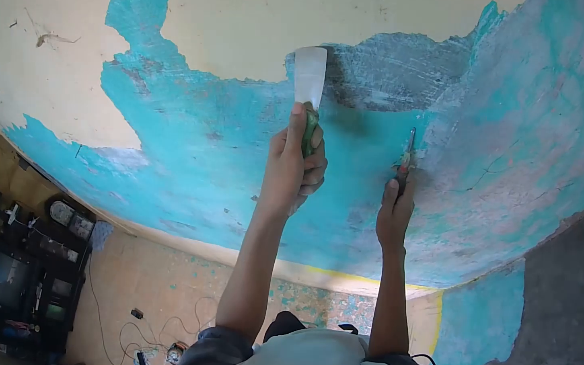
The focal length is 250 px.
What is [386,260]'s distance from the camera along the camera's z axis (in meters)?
0.43

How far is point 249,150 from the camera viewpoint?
48.7cm

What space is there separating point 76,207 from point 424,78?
3284 mm

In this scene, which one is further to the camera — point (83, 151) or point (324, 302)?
point (324, 302)

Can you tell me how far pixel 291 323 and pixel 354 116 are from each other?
84.3 cm

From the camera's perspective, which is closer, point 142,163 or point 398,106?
point 398,106

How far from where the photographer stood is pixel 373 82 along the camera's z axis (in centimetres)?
28.6

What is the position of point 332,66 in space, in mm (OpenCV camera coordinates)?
(52, -144, 282)

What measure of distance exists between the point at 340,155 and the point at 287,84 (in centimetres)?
17.2

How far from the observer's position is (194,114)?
416 millimetres

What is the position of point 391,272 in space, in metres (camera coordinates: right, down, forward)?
(0.193, 0.168, 0.423)

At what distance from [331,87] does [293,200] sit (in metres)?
0.16

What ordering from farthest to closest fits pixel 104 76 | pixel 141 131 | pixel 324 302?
1. pixel 324 302
2. pixel 141 131
3. pixel 104 76

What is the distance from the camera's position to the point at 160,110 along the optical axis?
415 mm

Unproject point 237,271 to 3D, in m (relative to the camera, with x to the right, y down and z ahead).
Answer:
(-0.077, 0.128, 0.332)

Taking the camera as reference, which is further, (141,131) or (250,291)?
(141,131)

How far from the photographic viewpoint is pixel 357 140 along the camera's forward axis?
0.39 metres

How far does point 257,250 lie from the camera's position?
0.32 meters

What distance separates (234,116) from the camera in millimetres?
405

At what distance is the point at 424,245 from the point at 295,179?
0.63 metres

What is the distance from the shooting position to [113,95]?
39.5 centimetres

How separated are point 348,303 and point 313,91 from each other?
78.46 inches

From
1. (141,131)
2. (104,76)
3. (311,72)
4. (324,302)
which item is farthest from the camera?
(324,302)
